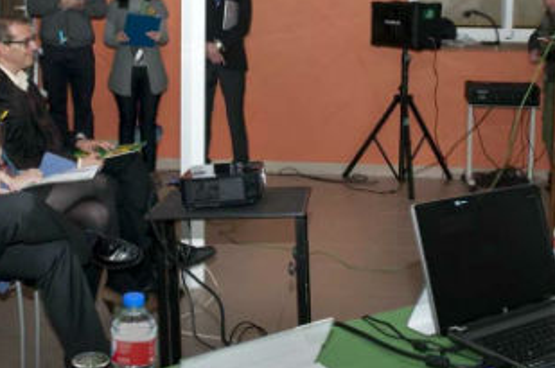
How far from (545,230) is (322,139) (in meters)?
5.24

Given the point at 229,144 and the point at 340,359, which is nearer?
the point at 340,359

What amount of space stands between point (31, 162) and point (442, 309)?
2409 mm

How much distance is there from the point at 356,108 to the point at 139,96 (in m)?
1.71

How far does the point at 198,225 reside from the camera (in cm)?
450

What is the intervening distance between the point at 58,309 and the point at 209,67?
3885 millimetres

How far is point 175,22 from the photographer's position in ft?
24.2

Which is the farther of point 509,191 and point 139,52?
point 139,52

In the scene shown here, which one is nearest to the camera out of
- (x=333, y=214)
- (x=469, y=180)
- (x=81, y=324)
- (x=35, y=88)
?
(x=81, y=324)

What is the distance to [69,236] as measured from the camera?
10.0 feet

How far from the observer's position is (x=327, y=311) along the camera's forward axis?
382cm

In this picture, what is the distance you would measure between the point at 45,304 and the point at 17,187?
0.53 meters

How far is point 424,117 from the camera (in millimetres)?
7041

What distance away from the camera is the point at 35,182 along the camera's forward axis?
3252 millimetres

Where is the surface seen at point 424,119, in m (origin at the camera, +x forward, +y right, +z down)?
(7.05, 1.11, -0.49)

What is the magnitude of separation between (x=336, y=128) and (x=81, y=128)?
192cm

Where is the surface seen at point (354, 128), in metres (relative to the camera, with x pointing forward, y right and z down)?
(7.14, 0.59, -0.43)

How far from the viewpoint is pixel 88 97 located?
672 cm

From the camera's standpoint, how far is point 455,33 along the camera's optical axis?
6506 millimetres

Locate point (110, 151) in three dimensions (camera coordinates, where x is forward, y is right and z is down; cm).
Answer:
(380, -68, -13)

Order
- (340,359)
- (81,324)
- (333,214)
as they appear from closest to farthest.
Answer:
(340,359), (81,324), (333,214)

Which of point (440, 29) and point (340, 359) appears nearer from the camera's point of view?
point (340, 359)

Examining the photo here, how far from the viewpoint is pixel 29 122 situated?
3.75 meters
